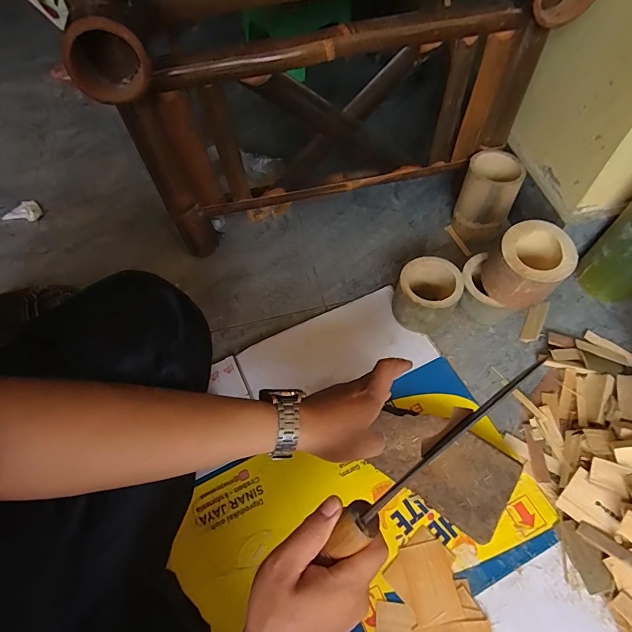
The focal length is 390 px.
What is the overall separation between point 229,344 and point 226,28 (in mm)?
433

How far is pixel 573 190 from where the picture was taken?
56.8cm

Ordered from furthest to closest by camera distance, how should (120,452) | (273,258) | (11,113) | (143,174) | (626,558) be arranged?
1. (11,113)
2. (143,174)
3. (273,258)
4. (626,558)
5. (120,452)

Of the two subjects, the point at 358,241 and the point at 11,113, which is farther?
the point at 11,113

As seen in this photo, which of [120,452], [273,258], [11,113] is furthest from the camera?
[11,113]

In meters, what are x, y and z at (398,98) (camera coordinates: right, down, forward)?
(0.195, -0.512, 0.919)

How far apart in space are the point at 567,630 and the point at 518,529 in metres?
0.098

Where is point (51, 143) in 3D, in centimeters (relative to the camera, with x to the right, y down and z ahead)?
(-64.4, -41.9, 94.9)

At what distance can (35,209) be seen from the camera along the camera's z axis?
78.4 centimetres

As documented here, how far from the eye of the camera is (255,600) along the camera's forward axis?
0.957 feet

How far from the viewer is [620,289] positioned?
1.982 ft

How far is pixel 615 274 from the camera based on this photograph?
58.6cm

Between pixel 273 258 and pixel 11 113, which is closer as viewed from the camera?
pixel 273 258

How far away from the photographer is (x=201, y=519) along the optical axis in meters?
0.488

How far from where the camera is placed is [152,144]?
1.670 feet

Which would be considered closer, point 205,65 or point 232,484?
point 205,65

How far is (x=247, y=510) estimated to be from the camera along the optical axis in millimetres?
490

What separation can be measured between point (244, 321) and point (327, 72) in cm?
65.8

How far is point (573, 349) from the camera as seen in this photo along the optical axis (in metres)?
0.567

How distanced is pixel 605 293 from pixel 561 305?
0.072m

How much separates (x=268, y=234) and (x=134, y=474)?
497 millimetres

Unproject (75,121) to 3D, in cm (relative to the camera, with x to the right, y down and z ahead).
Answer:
(-59.3, -48.0, 96.2)

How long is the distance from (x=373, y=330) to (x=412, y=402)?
0.125 meters
